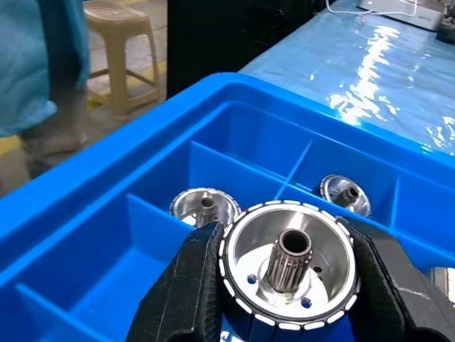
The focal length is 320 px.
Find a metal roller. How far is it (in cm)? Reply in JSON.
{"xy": [288, 273], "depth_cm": 7.4}
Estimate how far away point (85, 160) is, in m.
0.12
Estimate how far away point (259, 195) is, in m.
0.16
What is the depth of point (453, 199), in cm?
17.6
